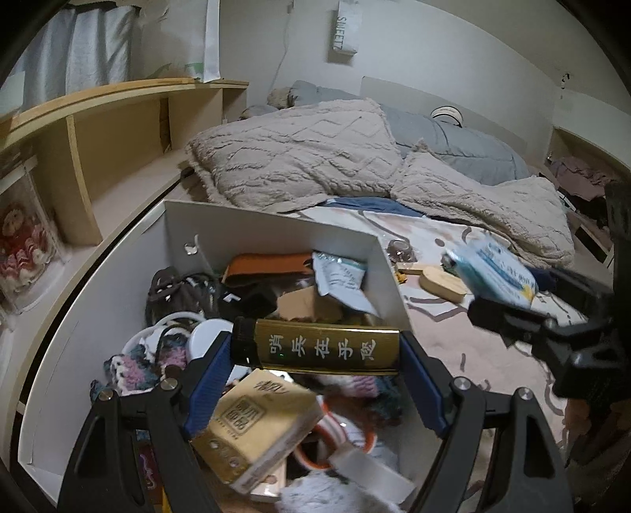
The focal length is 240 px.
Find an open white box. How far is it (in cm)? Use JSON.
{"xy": [272, 233], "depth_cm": 27.4}
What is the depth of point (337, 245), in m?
0.284
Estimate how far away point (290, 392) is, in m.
0.129
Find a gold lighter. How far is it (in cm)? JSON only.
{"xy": [319, 347], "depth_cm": 10.6}
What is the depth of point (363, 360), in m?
0.104
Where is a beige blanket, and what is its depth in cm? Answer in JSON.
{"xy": [300, 157], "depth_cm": 52.3}
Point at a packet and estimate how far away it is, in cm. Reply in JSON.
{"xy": [492, 272], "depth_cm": 12.0}
